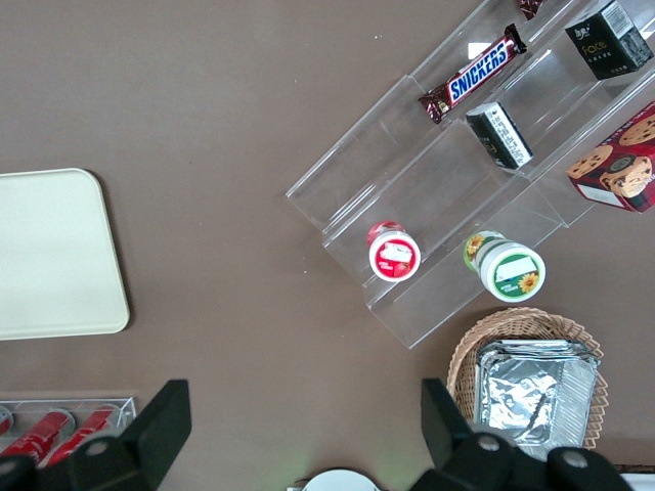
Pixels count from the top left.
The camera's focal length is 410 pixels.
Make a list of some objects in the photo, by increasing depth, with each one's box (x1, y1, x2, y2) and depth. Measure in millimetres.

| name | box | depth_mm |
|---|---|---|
| white tub with sunflower | [464, 231, 545, 303] | 354 |
| red and white cup | [367, 221, 421, 282] | 386 |
| small black box | [466, 102, 532, 170] | 417 |
| brown candy bar | [419, 25, 527, 123] | 479 |
| clear plastic bin | [364, 179, 563, 348] | 566 |
| clear plastic bin | [287, 76, 442, 230] | 566 |
| clear plastic bin | [323, 122, 516, 284] | 582 |
| clear plastic tiered shelf | [287, 0, 655, 347] | 582 |
| brown wicker basket | [447, 308, 608, 449] | 618 |

